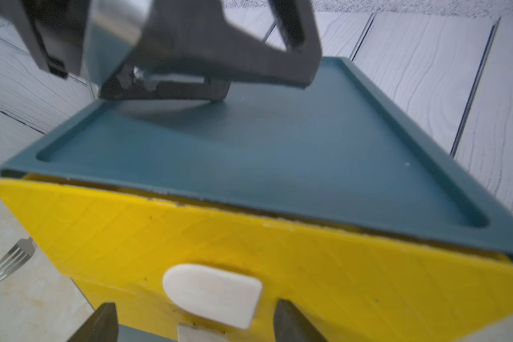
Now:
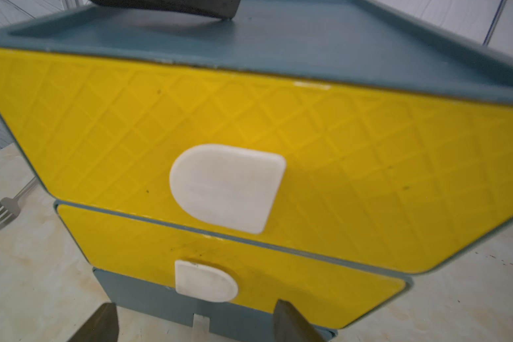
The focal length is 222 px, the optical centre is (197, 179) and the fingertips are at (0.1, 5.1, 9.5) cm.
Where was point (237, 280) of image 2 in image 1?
out of view
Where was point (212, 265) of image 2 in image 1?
[212, 329]
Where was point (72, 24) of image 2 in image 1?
[86, 124]
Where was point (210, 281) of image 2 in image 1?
out of view
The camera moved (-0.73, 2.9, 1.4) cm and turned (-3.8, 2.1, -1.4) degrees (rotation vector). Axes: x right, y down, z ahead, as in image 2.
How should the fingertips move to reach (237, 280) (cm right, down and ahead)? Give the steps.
Same point in image 1: out of view, so can't triangulate
Depth by eye: about 13.4 cm
Right of the camera: about 2.4 cm
Down from the camera: about 5.7 cm
Offset = (right, down, depth) - fingertips = (2.4, 5.7, 13.4) - (0.1, 5.1, 9.5) = (2.3, 0.6, 3.9) cm
Would the fingertips close on that exact spot? no
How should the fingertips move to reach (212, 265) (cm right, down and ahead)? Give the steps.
Same point in image 1: (212, 329)
Lens distortion: small, but non-square pixels can throw off triangulation
Depth by eye: about 12.9 cm
Right of the camera: about 0.9 cm
Down from the camera: about 4.7 cm
Offset = (right, down, depth) - fingertips = (0.9, 4.7, 12.9) - (0.1, 5.1, 9.5) = (0.8, -0.4, 3.4) cm
Would the fingertips close on that exact spot? no
